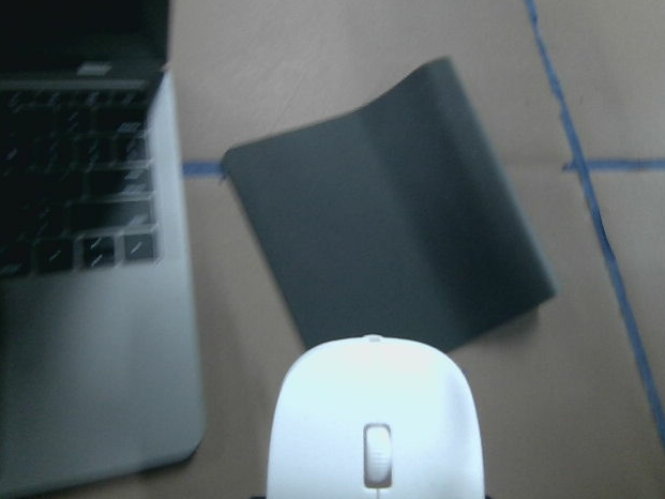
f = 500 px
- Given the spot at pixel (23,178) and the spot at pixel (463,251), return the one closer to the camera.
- the spot at pixel (23,178)
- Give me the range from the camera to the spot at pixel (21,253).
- 24.2 centimeters
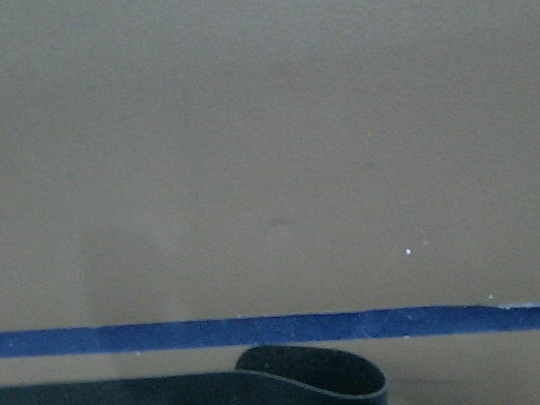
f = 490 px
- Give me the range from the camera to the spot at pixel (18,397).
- 18.5 centimeters
